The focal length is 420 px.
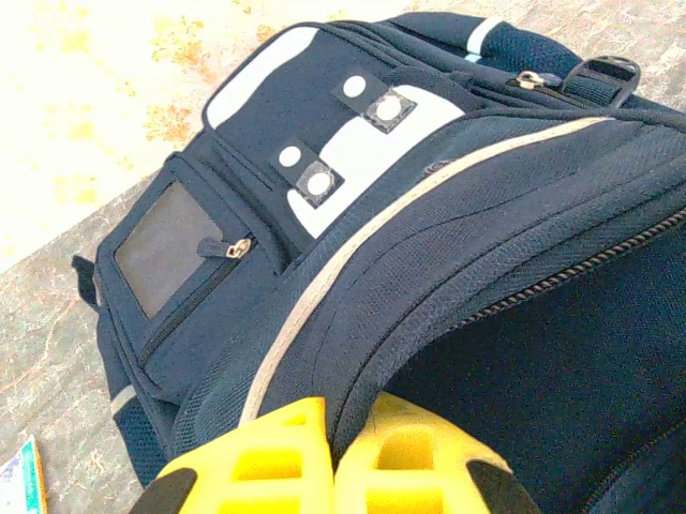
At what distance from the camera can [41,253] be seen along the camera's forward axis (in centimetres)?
53.5

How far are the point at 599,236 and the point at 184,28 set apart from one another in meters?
0.42

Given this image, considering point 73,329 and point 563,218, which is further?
point 73,329

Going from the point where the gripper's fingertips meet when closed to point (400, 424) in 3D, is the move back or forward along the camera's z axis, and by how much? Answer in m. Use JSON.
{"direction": "back", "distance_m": 0.020}

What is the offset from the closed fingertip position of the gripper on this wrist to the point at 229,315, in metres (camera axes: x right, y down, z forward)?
(-0.064, -0.001, 0.153)

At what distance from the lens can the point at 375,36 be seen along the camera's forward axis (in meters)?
0.29

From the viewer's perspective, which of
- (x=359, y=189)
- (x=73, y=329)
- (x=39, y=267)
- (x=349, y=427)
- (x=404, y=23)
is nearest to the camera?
(x=349, y=427)

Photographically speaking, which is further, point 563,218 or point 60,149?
point 60,149

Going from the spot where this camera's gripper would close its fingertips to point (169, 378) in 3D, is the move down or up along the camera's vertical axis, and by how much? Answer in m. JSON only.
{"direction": "down", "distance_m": 0.037}

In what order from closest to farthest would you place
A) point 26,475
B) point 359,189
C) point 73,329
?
point 359,189
point 26,475
point 73,329

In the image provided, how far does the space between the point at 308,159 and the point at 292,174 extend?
0.01 metres

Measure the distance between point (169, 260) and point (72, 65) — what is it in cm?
24.3

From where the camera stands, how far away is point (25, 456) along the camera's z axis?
0.39 metres

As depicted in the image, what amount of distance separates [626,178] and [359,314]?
0.06m

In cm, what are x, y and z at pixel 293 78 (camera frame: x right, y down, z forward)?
(-3.1, -12.6, 29.4)

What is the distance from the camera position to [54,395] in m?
0.42

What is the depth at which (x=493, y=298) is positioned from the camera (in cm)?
7.7

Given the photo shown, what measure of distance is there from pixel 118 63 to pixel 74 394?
32.0 cm

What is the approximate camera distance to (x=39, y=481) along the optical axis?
1.216 feet

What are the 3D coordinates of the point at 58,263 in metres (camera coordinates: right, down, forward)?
(-0.340, 0.007, 0.508)

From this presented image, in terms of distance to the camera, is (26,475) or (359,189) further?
(26,475)

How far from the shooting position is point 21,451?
0.40 m

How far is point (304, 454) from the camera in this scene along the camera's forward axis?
0.07 metres

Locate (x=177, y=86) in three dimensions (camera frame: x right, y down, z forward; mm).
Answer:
(-164, -176, 428)

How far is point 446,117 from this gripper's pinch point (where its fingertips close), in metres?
0.20

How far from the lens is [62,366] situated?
429 mm

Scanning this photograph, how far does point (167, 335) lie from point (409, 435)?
22.5 centimetres
